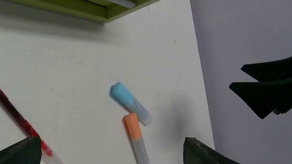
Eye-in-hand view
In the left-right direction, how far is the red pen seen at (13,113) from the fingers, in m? left 0.113 meters
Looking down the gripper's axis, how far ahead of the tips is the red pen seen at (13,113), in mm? 98 millimeters
